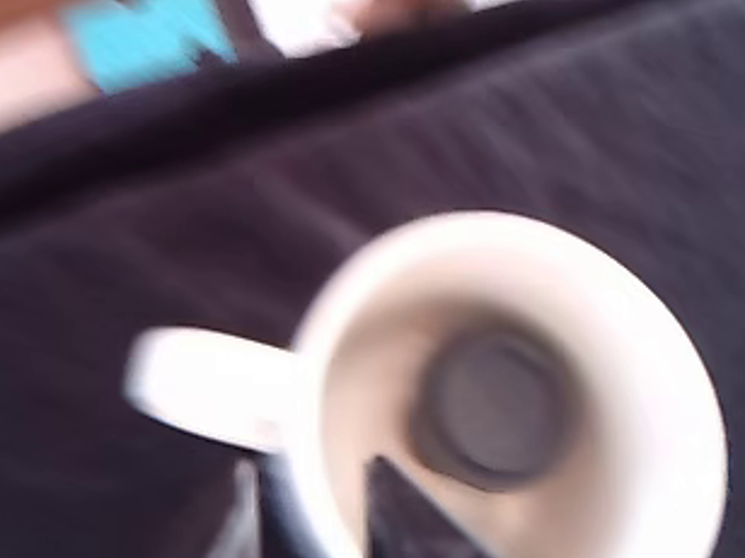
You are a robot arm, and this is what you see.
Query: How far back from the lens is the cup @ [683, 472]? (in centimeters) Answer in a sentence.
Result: From the viewpoint of this photo, the cup @ [683, 472] is 21.0 centimeters away.
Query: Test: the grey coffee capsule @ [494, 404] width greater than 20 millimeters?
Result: yes
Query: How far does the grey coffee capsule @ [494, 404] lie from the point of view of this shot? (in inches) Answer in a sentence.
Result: The grey coffee capsule @ [494, 404] is at a depth of 9.3 inches.
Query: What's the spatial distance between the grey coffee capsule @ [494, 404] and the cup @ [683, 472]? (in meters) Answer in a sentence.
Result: The real-world distance between the grey coffee capsule @ [494, 404] and the cup @ [683, 472] is approximately 0.041 meters.
